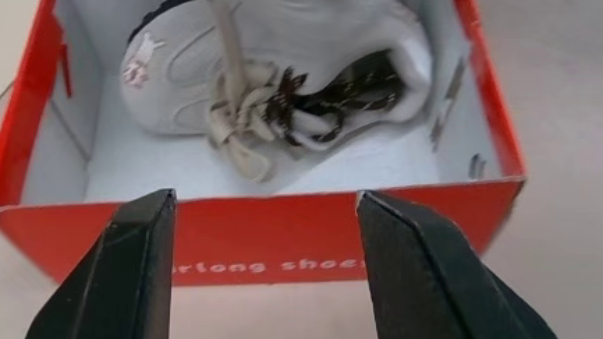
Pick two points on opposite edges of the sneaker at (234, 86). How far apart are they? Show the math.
Real size ≈ 15.1 cm
Edges: (121, 79), (427, 98)
Size in pixels = √((427 - 121)² + (98 - 79)²) = 307 px
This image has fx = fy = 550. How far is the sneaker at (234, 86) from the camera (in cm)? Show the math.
Distance from the camera = focal length · real size / size in pixels = 550 · 15.1 / 307 = 27.1 cm
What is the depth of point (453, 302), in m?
0.065
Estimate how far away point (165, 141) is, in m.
0.301
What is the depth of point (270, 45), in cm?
25.5
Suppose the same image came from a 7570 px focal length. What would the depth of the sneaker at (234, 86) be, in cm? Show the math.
Distance from the camera = focal length · real size / size in pixels = 7570 · 15.1 / 307 = 372.3 cm
